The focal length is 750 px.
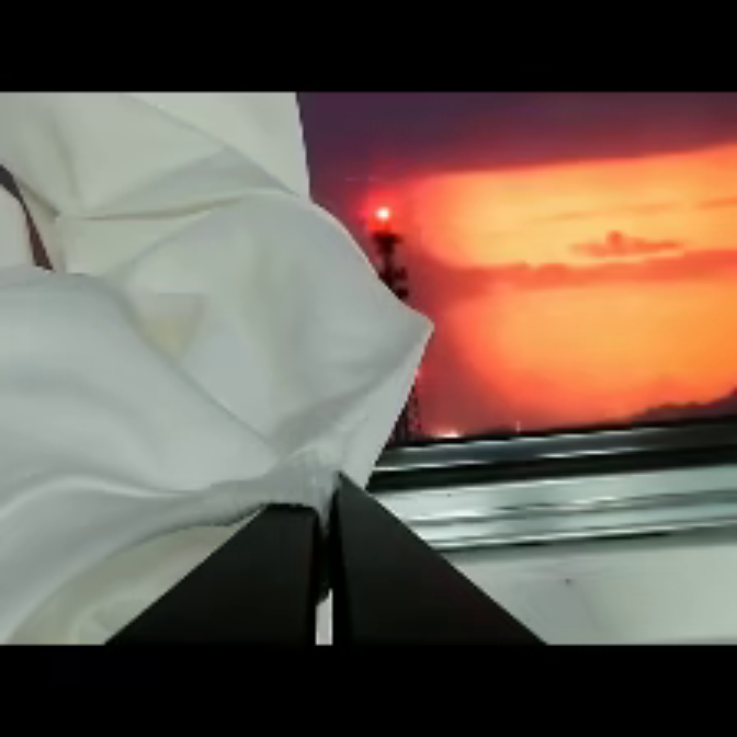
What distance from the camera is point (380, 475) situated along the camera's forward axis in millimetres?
454

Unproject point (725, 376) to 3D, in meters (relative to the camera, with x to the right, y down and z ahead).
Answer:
(0.228, -0.017, 0.426)

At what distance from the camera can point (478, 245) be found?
1.369 feet

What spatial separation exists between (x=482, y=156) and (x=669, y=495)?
0.22 meters

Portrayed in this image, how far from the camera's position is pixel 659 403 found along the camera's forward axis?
43.2cm

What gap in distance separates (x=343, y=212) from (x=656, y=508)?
251 mm

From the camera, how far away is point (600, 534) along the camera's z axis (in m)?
0.45

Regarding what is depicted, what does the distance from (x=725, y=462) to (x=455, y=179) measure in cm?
22.6

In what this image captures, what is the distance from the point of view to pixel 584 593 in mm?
454

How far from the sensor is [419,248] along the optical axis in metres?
0.42

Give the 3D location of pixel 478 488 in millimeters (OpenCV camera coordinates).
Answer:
(94, 49, 448)

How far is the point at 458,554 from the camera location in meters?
0.45

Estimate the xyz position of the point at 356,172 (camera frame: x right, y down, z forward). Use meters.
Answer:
(0.020, -0.128, 0.411)

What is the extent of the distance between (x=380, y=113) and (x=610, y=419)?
215 mm

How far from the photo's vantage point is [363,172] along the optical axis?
41.1 centimetres

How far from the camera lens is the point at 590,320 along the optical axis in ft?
1.38

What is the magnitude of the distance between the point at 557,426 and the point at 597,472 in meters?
0.04

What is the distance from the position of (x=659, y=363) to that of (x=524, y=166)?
13.4 centimetres
